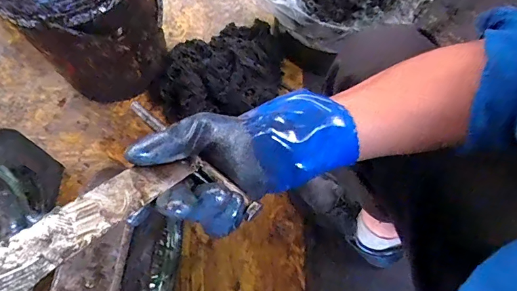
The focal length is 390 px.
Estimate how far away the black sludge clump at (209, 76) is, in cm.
97.0
